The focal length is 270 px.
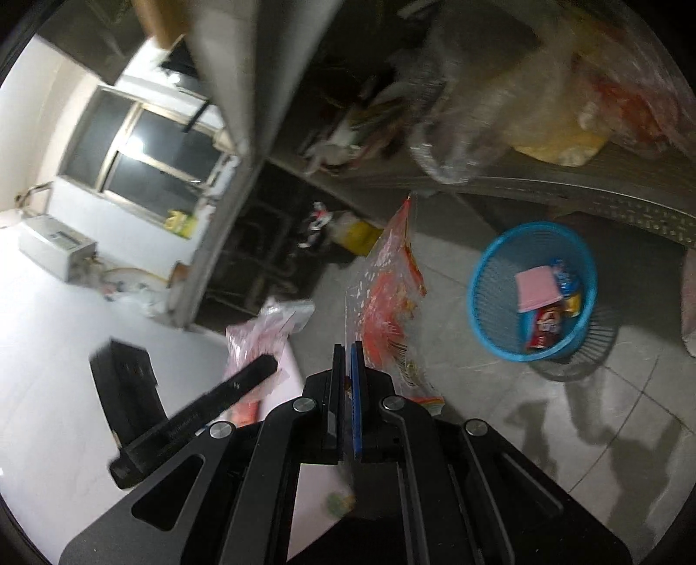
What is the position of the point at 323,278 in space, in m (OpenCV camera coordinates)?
(-0.133, -0.048, 1.677)

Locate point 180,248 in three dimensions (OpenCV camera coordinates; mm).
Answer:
(-1146, -263, 1603)

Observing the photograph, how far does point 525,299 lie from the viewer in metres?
0.418

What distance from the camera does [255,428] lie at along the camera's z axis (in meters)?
0.070

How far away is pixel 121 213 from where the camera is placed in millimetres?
1391

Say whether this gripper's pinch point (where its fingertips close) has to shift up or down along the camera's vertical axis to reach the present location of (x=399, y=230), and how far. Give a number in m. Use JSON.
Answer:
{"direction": "up", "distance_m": 0.073}

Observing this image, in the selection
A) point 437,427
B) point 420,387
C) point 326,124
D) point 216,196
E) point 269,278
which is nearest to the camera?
point 437,427

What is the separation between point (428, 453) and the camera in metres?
0.054

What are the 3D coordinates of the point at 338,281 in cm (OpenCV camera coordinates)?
(-3.3, -2.8, 148.5)

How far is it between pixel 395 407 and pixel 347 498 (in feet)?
0.576

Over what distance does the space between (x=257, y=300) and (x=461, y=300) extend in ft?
4.732

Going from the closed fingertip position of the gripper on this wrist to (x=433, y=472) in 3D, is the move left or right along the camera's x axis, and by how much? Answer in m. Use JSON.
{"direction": "right", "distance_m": 0.019}

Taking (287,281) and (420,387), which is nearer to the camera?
(420,387)

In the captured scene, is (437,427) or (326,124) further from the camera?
(326,124)

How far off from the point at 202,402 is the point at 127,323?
1287 mm

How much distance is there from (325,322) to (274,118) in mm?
1127

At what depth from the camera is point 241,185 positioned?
1.148 meters

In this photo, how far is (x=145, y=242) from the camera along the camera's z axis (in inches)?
58.86

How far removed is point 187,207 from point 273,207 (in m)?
0.723

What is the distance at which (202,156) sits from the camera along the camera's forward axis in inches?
61.25

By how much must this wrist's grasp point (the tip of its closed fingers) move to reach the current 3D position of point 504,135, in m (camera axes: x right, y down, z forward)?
(0.106, -0.138, 0.005)

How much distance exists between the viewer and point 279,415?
0.071 metres

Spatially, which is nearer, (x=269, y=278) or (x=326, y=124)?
(x=326, y=124)

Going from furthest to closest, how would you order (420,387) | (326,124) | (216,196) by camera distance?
(216,196) → (326,124) → (420,387)

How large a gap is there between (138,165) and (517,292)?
2301mm

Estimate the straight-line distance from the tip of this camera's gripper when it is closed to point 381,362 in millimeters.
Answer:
25

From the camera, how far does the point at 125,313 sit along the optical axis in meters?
1.023
